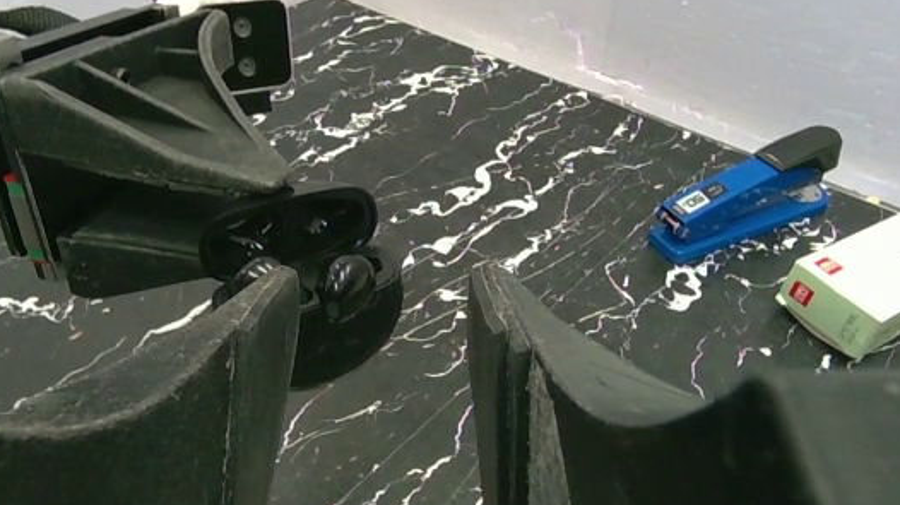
From the camera's viewpoint, should the blue stapler be moved right or left to close the sideways gap to the tiny black earbud at pixel column 346, row 288?
A) right B) left

B

Swiping the blue stapler toward the gripper: right or left, from the camera's view?
A) left B) right

A

If someone looks at this photo as it is, which side, left or right, should they search for the white box at pixel column 859, row 290?
A) left B) right

B

